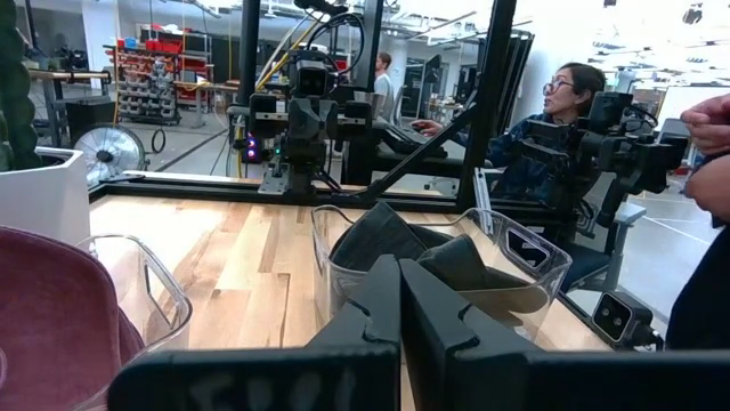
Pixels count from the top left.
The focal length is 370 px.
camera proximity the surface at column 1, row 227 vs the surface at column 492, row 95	surface at column 1, row 227
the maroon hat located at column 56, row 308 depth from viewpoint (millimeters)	260
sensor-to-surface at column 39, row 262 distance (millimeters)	264
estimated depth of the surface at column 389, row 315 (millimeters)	70
